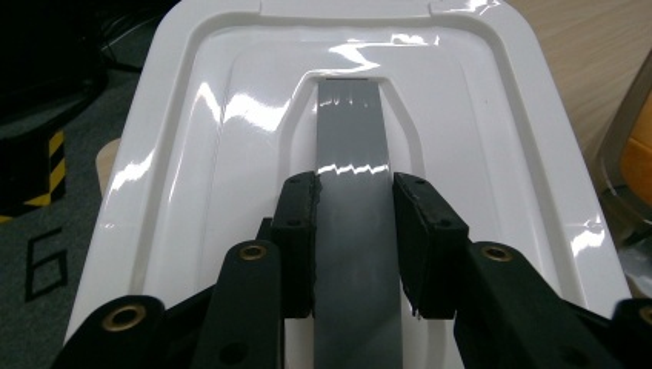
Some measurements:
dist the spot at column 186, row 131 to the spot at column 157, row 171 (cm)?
Looks like 2.2cm.
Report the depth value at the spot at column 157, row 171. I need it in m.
0.105m or so.
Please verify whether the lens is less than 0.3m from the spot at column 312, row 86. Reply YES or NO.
YES
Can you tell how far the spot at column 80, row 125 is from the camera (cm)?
About 129.2cm from the camera.
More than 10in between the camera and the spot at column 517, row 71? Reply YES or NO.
NO
